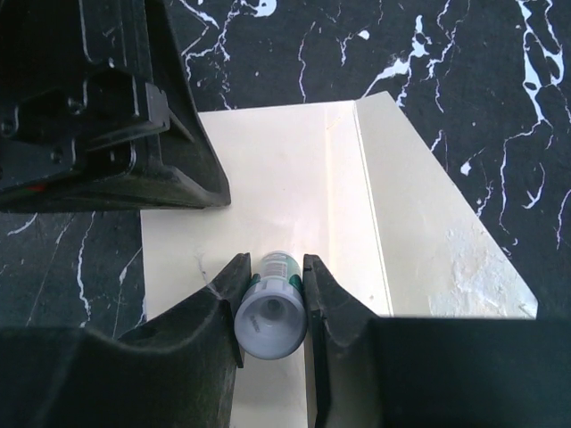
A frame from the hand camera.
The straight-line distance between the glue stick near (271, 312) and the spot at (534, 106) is 19.2 centimeters.
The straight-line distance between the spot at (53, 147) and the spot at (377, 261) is 14.1 centimeters.
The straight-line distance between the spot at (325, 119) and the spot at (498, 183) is 9.6 centimeters.
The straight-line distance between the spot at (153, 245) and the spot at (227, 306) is 9.2 centimeters.
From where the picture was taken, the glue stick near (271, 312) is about 11.3 centimeters away.
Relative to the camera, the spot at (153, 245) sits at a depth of 17.8 centimeters.
